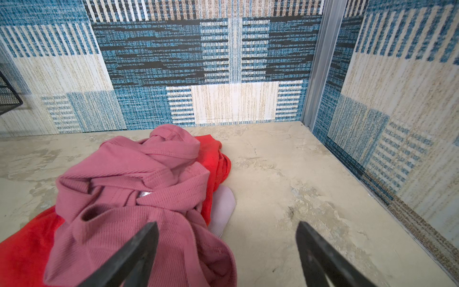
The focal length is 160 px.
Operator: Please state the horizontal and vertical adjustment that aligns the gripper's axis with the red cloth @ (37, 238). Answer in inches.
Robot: 7.1in left / 2.4in down
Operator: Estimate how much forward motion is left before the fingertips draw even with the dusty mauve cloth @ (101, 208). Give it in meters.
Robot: approximately 0.045m
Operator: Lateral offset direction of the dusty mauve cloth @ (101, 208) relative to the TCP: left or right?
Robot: left
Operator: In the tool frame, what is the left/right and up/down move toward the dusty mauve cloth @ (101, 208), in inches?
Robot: 4.5in left / 1.2in down
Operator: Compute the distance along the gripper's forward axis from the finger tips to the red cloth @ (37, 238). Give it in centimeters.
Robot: approximately 3.9cm
